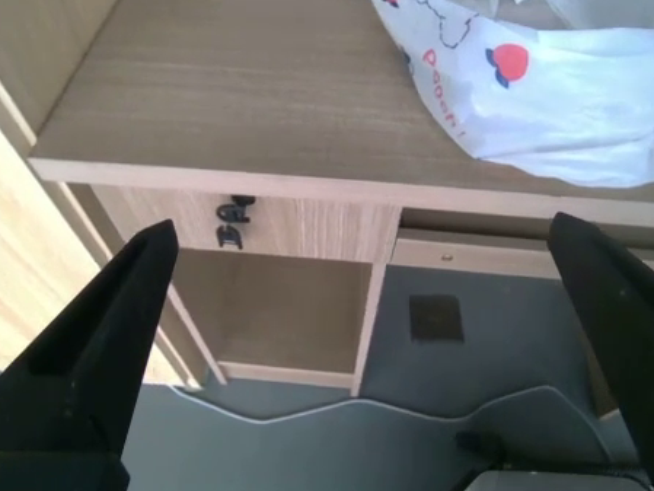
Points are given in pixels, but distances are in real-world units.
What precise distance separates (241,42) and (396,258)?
10.83 inches

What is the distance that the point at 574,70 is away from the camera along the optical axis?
0.325m

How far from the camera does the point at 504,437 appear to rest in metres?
0.955

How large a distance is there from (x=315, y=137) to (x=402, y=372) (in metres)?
0.731

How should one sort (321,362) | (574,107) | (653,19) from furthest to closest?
1. (321,362)
2. (653,19)
3. (574,107)

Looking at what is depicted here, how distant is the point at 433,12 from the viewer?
0.374 metres

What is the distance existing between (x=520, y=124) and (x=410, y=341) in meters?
0.774

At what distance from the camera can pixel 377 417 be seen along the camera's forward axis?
3.192ft

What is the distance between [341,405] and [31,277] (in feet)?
2.059

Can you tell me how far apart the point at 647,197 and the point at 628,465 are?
0.784 meters

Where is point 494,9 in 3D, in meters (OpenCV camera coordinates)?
(0.178, -0.251, 0.519)

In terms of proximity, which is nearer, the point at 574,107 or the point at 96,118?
the point at 574,107

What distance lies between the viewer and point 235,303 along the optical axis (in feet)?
3.247

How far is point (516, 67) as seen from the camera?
0.335 m

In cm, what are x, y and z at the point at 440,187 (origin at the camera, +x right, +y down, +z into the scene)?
(9.0, -4.6, 38.8)

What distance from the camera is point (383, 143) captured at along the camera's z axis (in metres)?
0.416

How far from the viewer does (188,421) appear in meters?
0.959

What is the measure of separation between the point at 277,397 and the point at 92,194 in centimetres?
63.1

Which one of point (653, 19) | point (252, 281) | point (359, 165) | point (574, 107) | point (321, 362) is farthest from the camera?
point (252, 281)

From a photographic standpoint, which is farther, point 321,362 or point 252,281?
point 252,281

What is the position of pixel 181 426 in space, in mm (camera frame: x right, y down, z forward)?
(-294, 365, 955)

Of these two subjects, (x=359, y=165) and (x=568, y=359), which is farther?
(x=568, y=359)

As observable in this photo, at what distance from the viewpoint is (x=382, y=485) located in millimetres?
901
